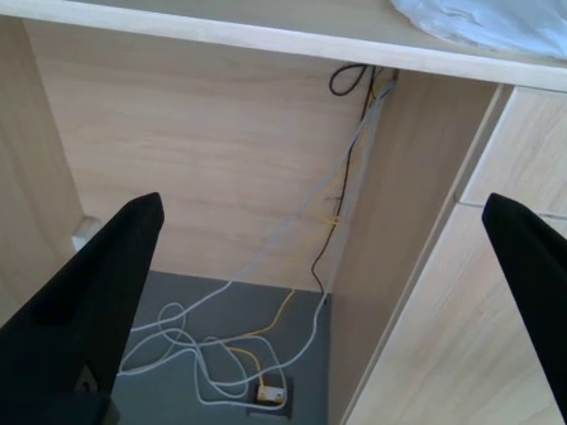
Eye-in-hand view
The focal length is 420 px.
[INFO] depth of the grey floor at (208, 304) (millimeters): 1246
[INFO] range to pixel (343, 258) (millimeters): 1143
[INFO] nearest pick (pixel (438, 200), pixel (281, 354)): pixel (438, 200)
